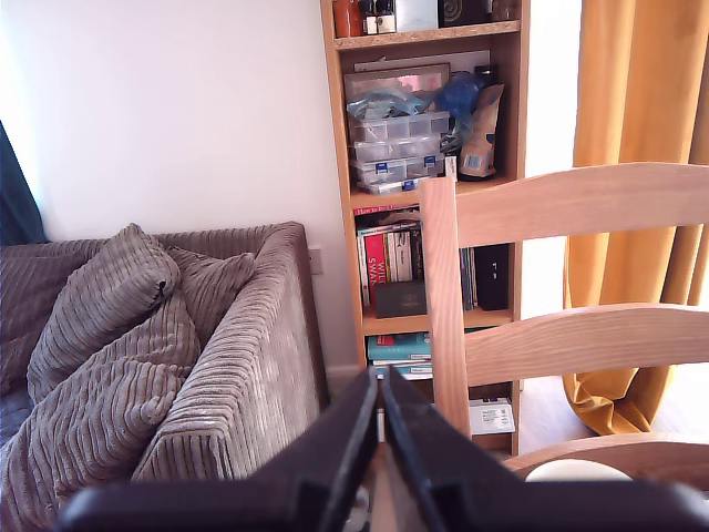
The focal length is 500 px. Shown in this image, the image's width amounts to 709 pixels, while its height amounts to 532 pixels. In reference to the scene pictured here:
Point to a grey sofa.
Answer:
(167, 345)

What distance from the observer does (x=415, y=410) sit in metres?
0.102

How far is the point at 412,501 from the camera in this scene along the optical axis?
0.299ft

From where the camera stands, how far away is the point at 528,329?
473 mm

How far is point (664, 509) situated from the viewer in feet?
0.169

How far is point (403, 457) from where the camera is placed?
0.092 meters

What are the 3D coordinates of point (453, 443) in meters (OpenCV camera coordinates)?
(0.017, 0.032, 0.089)

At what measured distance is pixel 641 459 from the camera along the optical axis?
47.2 centimetres

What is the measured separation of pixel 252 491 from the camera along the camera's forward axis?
0.185 ft

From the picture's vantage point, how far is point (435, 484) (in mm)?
72

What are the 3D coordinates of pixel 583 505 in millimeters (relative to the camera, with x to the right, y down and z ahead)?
(23, 25, 53)
